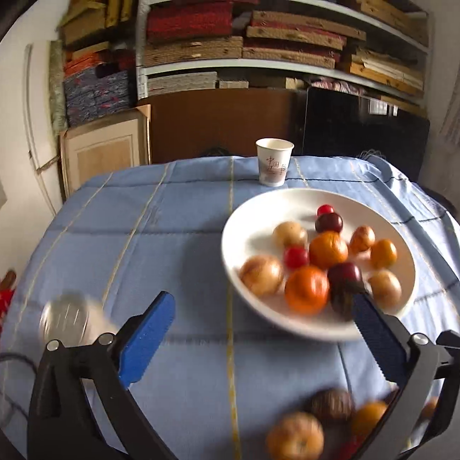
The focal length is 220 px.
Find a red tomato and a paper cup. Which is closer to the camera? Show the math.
Red tomato: pixel (296, 256), depth ≈ 24.3 cm
Paper cup: pixel (275, 152), depth ≈ 37.7 cm
Depths: 24.3 < 37.7
Closer: red tomato
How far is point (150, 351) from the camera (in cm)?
7.6
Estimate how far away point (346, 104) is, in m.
1.002
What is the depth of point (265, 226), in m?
0.312
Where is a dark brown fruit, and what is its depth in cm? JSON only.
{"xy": [332, 404], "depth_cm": 12.7}
